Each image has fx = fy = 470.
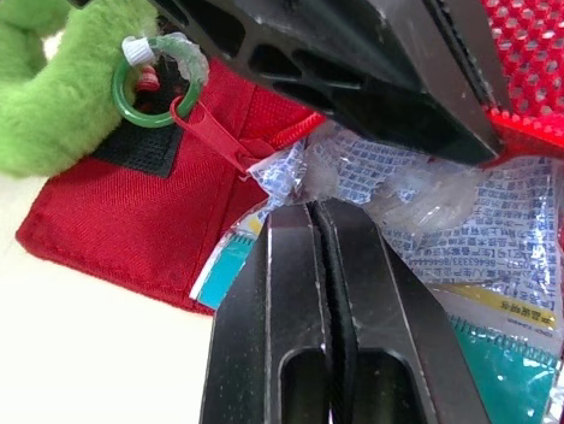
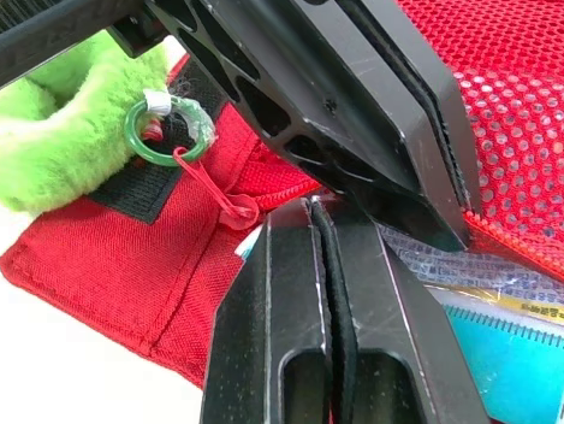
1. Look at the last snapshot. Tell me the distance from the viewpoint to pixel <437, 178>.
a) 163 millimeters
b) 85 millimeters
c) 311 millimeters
b) 85 millimeters
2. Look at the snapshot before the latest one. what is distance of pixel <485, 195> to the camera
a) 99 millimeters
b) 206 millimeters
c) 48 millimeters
a) 99 millimeters
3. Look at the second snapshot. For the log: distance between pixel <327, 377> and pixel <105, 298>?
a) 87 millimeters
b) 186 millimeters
a) 87 millimeters
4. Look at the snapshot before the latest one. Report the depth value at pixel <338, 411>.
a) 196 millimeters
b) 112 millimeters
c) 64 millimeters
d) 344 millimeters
c) 64 millimeters
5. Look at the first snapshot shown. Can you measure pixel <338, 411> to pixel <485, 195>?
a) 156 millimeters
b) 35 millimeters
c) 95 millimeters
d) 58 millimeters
d) 58 millimeters
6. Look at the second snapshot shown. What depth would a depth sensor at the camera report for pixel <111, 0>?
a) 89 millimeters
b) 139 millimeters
a) 89 millimeters
